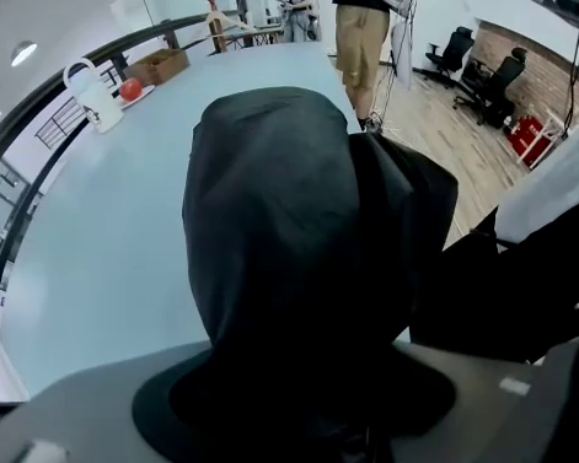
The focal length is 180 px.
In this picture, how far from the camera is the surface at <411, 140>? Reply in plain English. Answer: Roughly 1.51 meters.
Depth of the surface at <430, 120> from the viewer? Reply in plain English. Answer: Estimated at 1.68 meters.
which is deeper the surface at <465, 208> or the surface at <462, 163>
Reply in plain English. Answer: the surface at <462, 163>
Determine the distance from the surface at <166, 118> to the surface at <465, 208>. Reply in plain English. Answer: 1.94 meters or so.
